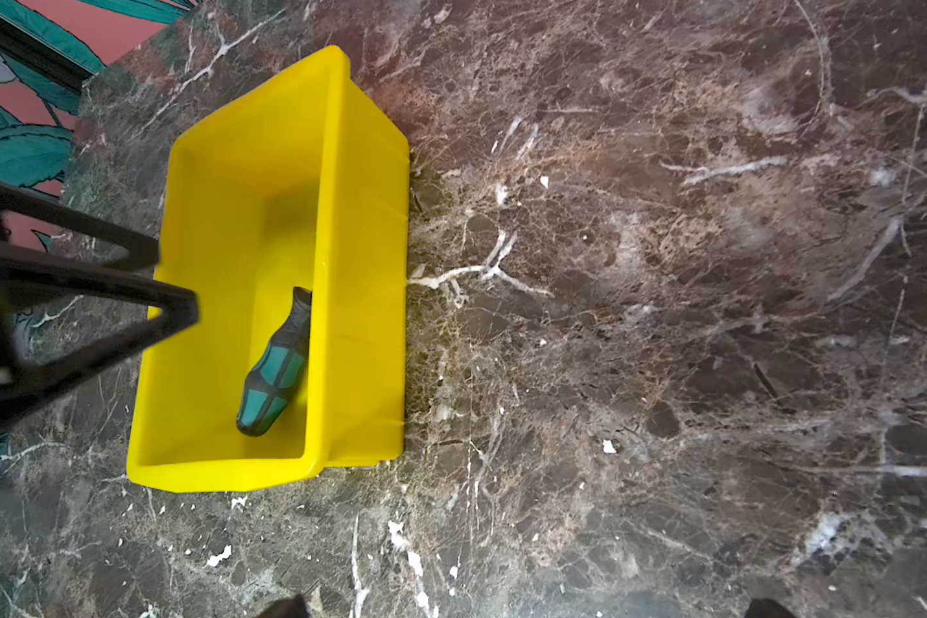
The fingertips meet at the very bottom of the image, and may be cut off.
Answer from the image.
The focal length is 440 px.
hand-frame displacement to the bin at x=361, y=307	left: 95 mm, then up: 3 mm, then forward: 179 mm
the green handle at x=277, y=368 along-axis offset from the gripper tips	201 mm
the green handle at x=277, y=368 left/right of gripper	left
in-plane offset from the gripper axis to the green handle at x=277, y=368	left: 167 mm, then down: 45 mm
